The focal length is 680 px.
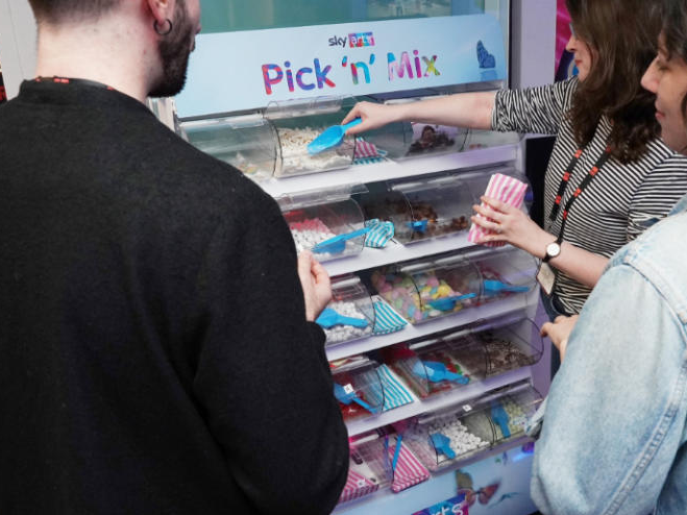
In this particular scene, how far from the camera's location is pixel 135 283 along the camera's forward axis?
93 centimetres

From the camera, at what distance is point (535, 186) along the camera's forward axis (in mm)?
2740

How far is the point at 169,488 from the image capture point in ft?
3.62

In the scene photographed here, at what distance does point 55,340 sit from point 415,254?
145 cm

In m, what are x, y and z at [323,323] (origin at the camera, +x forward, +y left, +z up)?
(2.17, 0.06, -0.21)

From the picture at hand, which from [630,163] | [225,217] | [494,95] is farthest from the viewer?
[494,95]

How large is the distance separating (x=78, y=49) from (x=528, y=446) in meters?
2.35

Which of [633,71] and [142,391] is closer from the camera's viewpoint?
[142,391]

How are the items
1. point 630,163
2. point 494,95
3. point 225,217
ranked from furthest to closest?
point 494,95, point 630,163, point 225,217

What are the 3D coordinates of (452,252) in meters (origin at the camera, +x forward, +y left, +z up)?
(2.56, -0.42, 0.02)

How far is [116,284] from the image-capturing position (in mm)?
949

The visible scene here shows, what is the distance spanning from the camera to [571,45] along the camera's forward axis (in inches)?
75.4

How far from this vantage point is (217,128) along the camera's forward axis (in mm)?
2077

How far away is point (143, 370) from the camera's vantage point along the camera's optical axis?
1.01m

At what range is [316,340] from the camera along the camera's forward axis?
1.17 meters

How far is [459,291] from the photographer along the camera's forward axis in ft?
8.12

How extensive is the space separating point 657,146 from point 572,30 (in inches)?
17.0

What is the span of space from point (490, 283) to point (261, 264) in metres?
1.64

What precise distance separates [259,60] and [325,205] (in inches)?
20.8

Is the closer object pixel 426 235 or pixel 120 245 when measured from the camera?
pixel 120 245

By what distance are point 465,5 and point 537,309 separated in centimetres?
118

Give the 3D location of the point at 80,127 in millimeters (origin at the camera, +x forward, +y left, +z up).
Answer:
(965, 359, 178)

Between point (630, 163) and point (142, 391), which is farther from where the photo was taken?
point (630, 163)
